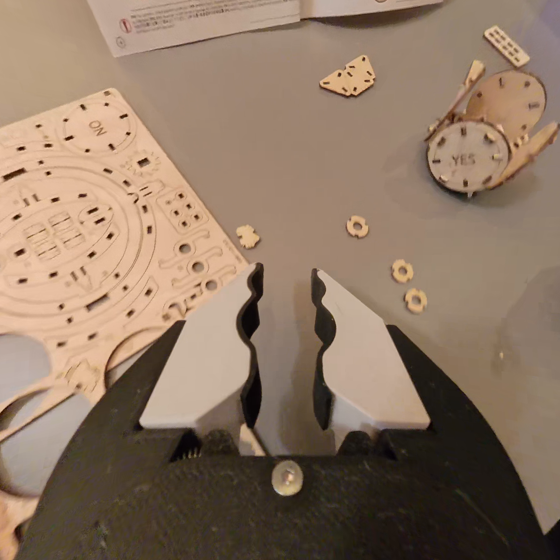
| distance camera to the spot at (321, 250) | 20.2 cm |
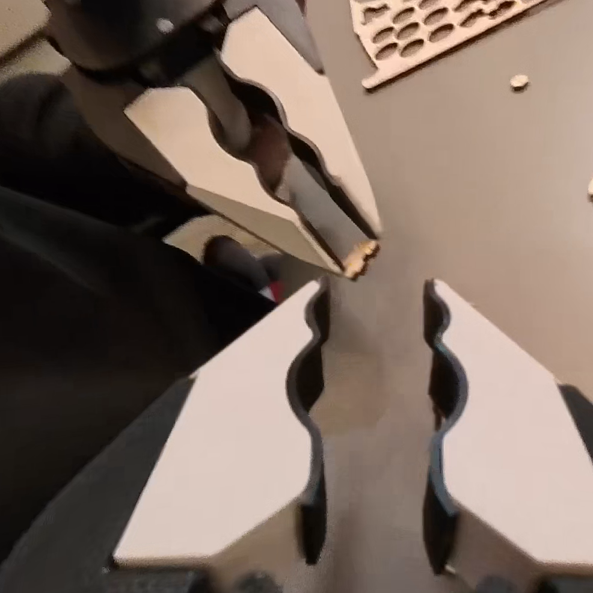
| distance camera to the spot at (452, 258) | 21.5 cm |
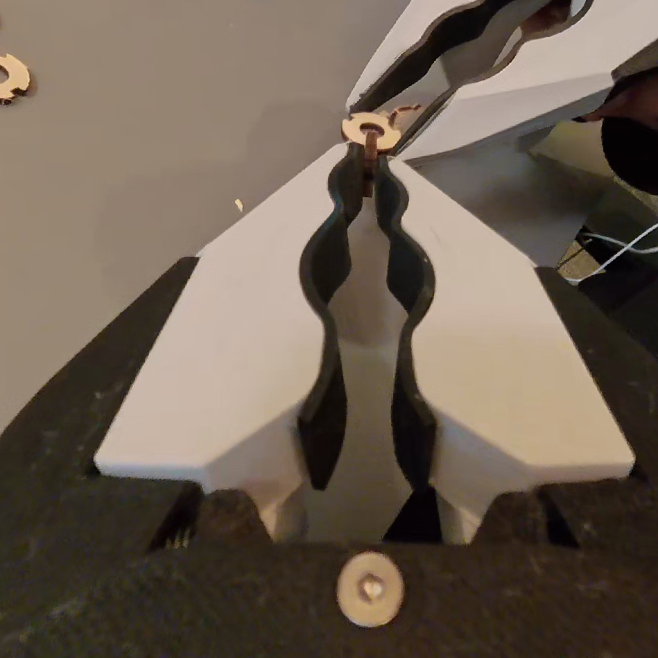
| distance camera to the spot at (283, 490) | 7.8 cm |
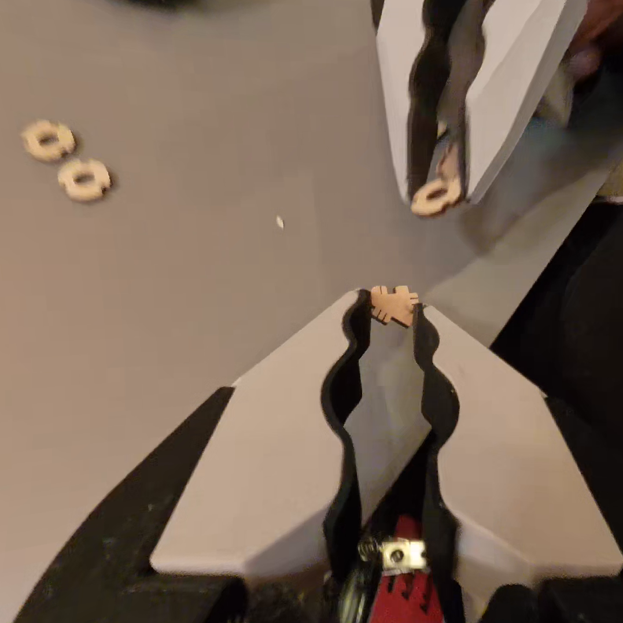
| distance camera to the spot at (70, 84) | 23.5 cm |
